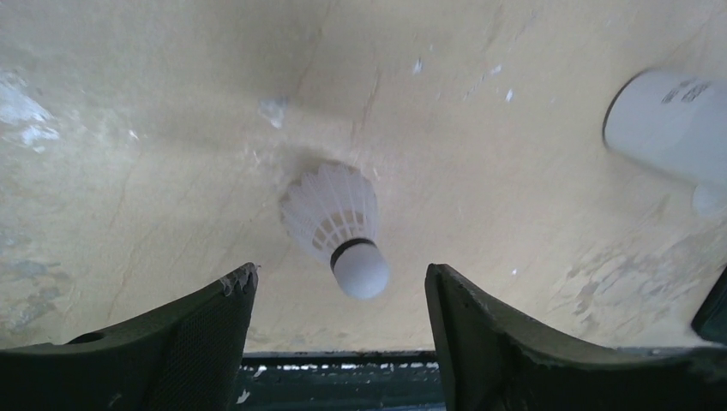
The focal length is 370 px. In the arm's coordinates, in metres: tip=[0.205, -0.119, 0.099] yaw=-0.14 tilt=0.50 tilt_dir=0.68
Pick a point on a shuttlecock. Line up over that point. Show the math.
Shuttlecock: pixel (339, 223)
Spot straight below the gripper: (313, 203)
Error right in the picture ≈ 0.010 m
Error up in the picture ≈ -0.006 m
Picture right, in the arm's axes = (cos(yaw), sin(yaw)) = (cos(-0.14), sin(-0.14)) = (0.990, -0.140)
Picture up, in the arm's axes = (-sin(yaw), cos(yaw)) = (0.140, 0.990)
Move = error right × picture right + error up × picture up = 0.010 × (0.990, -0.140) + (-0.006) × (0.140, 0.990) = (0.009, -0.007) m
Target = tip + move = (0.205, -0.119) + (0.009, -0.007) = (0.214, -0.126) m
Distance to move = √(0.009² + (-0.007)²) = 0.011 m
Lined up before the move (within 0.02 m)? 0.011 < 0.02, so yes
